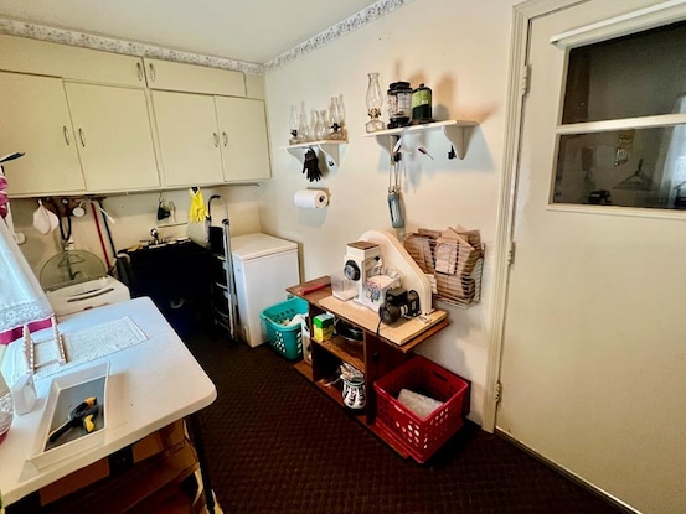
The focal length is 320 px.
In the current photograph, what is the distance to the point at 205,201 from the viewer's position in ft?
9.60

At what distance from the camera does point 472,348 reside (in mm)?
1737

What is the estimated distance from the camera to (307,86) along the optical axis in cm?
229

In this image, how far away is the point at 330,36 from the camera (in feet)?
6.58

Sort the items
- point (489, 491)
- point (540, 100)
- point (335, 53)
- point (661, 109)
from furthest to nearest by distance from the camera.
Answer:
point (335, 53), point (489, 491), point (540, 100), point (661, 109)

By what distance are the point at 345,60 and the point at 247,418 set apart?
7.43 feet

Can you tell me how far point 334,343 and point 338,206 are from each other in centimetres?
95

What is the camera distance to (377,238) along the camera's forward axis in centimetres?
175

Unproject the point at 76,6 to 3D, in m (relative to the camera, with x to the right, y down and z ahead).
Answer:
(-1.39, -1.31, 1.63)

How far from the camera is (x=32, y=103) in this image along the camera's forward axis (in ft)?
6.14

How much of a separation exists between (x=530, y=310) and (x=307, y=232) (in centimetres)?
174

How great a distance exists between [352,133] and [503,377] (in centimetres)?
163

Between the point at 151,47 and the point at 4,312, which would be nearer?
the point at 4,312

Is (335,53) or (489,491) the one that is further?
(335,53)

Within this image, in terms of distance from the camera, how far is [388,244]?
1.71m

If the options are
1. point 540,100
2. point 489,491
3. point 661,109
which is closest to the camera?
point 661,109

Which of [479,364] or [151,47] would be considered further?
[151,47]

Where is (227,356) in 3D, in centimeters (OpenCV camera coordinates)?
(-90, 77, 257)

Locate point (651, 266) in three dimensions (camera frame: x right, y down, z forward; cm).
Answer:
(110, 3, 113)

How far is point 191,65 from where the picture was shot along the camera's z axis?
236 cm

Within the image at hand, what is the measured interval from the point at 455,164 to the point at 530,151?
0.33 metres

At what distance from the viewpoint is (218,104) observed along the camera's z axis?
8.30 feet

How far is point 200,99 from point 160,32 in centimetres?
50
